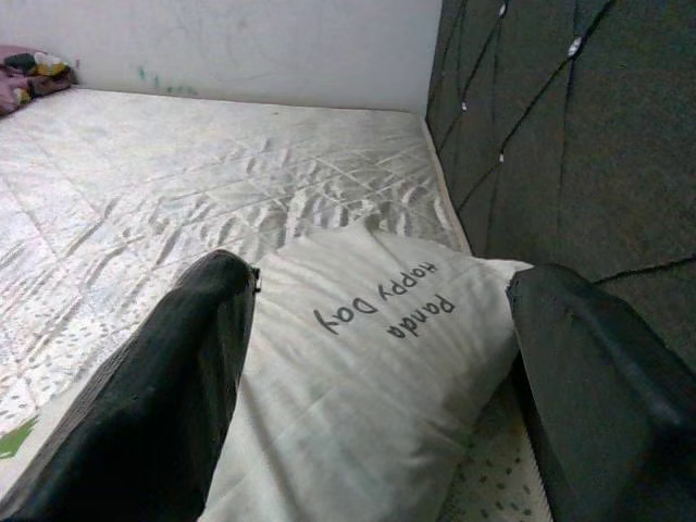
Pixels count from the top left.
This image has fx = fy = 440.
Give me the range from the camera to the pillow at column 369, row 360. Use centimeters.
36.0cm, roughly.
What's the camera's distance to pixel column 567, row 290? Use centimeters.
8.3cm or so.
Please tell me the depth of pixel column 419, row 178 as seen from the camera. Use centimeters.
The depth is 97.4cm.
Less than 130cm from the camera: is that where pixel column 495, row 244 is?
yes
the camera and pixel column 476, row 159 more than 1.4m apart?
no
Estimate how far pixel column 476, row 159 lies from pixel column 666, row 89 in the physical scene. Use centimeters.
Looks like 43.4cm.
